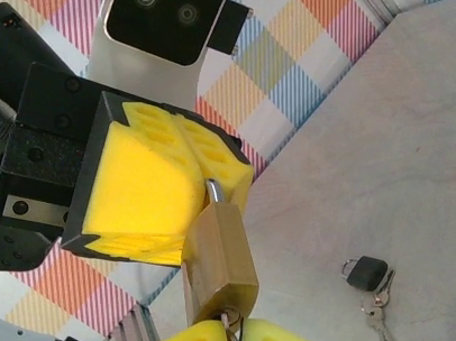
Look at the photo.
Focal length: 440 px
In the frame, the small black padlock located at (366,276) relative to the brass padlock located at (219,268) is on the right.
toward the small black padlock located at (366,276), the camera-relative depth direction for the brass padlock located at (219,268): farther
